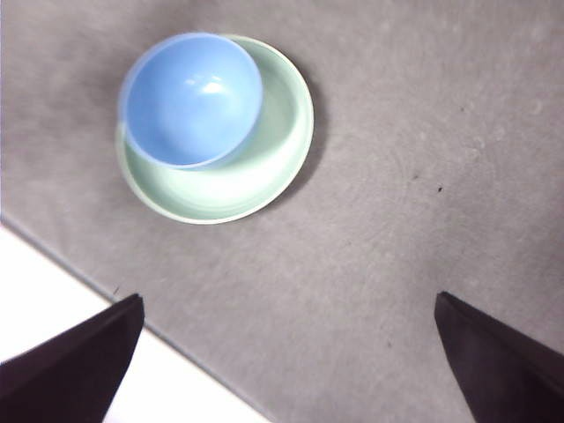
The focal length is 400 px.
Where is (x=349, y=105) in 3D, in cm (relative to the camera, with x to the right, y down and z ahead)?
(6.1, -10.7, 40.3)

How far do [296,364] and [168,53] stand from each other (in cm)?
31.6

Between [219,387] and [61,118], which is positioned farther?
[61,118]

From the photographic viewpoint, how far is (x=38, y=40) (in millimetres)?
493

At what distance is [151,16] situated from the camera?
472mm

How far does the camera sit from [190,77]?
16.13 inches

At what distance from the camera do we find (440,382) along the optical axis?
334 mm

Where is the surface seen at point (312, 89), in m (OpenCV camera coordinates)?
(0.024, -0.126, 0.415)

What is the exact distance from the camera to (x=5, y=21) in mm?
510

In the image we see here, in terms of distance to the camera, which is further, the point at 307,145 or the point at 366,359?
the point at 307,145

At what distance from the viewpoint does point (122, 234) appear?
414mm

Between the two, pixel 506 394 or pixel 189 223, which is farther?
pixel 189 223

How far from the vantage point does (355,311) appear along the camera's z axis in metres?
0.36

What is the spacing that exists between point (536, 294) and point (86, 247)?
42.9cm

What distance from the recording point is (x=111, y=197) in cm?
42.7

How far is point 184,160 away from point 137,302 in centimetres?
28.9

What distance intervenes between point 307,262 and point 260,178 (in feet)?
0.31
